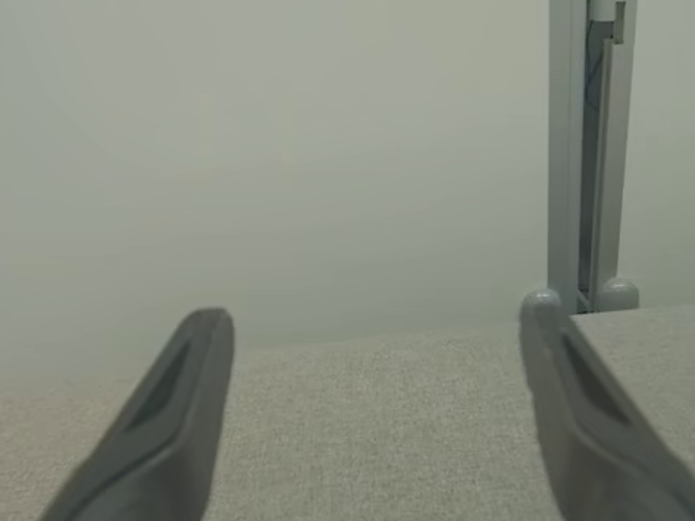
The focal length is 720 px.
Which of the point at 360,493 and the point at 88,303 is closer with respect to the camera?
the point at 360,493

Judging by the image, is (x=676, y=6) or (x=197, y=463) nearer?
(x=197, y=463)

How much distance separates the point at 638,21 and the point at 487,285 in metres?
0.273

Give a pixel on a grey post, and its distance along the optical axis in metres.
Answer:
(595, 9), 0.605 metres

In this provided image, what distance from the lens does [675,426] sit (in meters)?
0.297

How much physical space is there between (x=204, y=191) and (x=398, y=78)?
0.674 ft

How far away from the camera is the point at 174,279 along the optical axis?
0.717 meters

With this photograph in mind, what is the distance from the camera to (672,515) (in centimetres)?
6.8

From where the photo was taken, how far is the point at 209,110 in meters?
0.646

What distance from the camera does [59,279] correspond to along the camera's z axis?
2.374 feet

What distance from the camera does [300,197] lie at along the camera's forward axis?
67.5 cm

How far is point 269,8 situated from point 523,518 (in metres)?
0.480

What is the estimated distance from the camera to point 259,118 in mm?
646

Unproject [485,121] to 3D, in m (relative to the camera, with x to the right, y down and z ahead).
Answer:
(0.124, -0.125, 0.637)

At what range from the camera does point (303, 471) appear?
1.006 feet

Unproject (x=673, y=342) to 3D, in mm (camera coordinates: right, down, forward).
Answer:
(171, 42, 368)

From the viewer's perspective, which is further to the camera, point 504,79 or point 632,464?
point 504,79

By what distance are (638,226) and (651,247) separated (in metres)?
0.027
